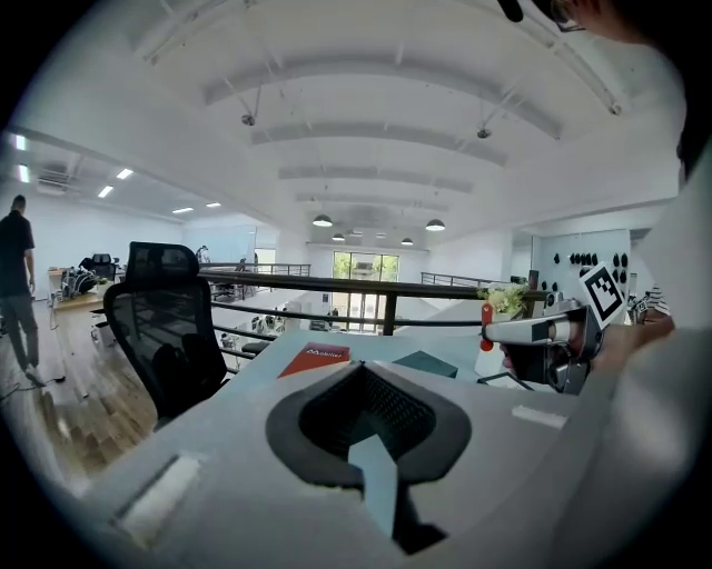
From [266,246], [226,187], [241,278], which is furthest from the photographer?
[266,246]

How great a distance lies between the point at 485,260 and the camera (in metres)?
3.86

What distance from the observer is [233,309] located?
98.1 centimetres

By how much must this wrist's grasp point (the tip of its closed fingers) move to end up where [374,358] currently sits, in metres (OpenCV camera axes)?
(0.055, 0.250, 0.506)

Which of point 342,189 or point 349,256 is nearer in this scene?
point 342,189

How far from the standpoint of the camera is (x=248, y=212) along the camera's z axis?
11.136 feet

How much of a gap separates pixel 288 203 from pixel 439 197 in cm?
479.1

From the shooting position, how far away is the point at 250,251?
4.29 metres

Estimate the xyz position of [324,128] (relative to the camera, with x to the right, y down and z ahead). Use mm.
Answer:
(-659, -2962, 2567)

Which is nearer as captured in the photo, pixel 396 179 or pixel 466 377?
pixel 466 377

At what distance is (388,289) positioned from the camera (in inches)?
36.17

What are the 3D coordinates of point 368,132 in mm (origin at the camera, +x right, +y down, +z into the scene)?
(203, -2849, 2615)

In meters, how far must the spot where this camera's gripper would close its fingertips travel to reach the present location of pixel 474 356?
0.75

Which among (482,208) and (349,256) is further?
(349,256)

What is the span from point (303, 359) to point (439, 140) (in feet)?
13.46

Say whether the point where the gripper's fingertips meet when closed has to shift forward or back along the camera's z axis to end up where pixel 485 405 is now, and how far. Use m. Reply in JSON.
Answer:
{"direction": "back", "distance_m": 0.069}

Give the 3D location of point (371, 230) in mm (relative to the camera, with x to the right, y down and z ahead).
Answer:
(491, -1924, 6303)

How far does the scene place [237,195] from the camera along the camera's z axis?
2.74 meters

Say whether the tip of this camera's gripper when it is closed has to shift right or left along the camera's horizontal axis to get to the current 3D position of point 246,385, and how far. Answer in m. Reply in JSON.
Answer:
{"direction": "left", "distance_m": 0.328}

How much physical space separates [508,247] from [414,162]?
10.207 feet

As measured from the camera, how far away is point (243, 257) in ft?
13.94

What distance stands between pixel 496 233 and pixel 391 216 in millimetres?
3537

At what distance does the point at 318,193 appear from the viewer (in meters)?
5.00

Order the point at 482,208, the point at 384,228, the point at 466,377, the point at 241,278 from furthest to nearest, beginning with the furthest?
the point at 384,228 > the point at 482,208 > the point at 241,278 > the point at 466,377

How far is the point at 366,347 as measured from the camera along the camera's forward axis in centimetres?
70.9

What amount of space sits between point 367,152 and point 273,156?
227.5cm

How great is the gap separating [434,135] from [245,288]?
213.07 inches
